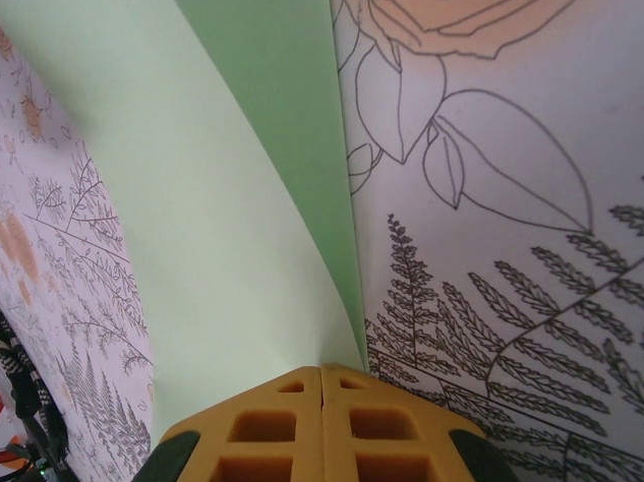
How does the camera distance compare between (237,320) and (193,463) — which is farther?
(237,320)

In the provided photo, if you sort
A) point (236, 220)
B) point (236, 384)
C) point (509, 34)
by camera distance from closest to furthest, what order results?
point (509, 34), point (236, 220), point (236, 384)

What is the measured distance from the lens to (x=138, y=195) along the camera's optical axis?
0.12m

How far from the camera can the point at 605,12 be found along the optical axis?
43mm

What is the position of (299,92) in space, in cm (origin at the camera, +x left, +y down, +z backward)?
(0.4, -2.6, -6.9)

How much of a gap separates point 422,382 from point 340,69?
0.190 ft

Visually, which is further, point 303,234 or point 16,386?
point 16,386

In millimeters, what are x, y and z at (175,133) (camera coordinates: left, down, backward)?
(36, -26, -98)

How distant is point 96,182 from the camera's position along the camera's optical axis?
0.14 meters

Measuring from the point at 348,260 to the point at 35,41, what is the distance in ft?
0.46

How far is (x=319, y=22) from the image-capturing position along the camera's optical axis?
64mm

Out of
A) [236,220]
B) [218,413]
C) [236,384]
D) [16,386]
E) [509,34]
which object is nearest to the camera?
[509,34]

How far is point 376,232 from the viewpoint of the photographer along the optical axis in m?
0.07

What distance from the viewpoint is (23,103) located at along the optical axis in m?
0.17

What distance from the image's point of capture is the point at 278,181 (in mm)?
80

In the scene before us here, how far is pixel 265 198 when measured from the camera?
0.276 ft

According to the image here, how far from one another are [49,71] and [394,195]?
0.14 meters

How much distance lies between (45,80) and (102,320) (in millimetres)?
106

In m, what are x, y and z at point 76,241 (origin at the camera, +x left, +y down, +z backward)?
(0.109, 0.000, -0.178)

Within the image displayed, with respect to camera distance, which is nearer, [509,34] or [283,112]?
[509,34]

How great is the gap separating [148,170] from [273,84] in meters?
0.06

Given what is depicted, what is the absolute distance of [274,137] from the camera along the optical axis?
7.7 cm

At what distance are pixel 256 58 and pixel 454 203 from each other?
0.145 ft
